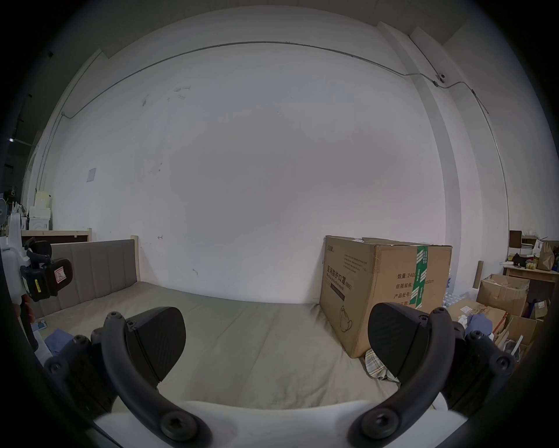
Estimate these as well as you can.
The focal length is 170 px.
What depth would a depth sensor at the camera report for the spot at pixel (380, 155)? 45.5 inches
What's the depth of the spot at pixel (283, 157) in this frame? 44.7 inches
What depth would a depth sensor at the camera report for the spot at pixel (217, 248)? 43.6 inches
Tell me the distance from the viewpoint to the spot at pixel (304, 86). 45.2 inches
Range to the spot at pixel (242, 307)? 38.5 inches
How far is the spot at pixel (242, 307) from the spot at pixel (152, 219)? 38.8 inches
Guess how far the spot at pixel (260, 289) is from the lens. 43.8 inches
